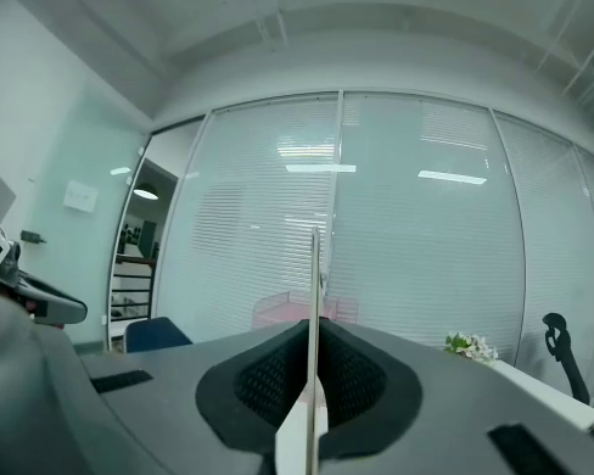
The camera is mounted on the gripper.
Depth estimate for the point at (286, 193), please.
Roughly 1012 millimeters

The point at (348, 217) and the point at (205, 128): distance?
Roughly 1442 millimeters

Tell me if the point at (347, 73) is nearer to the camera than 700 millimeters. Return a boolean.
False

Which one's further back, the point at (208, 130) or the point at (285, 150)?
The point at (208, 130)

Depth reading at the point at (348, 217)?
Roughly 883 millimeters

Range to the point at (227, 157)?
Roughly 1207 millimeters

Compute the depth of the point at (205, 128) in camera coordinates.
Roughly 1367 millimeters

